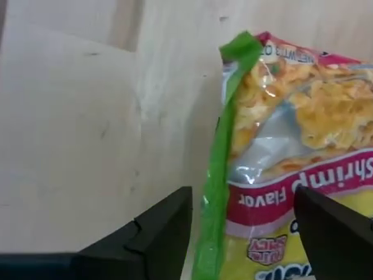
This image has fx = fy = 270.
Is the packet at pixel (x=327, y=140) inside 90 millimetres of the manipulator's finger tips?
Yes.

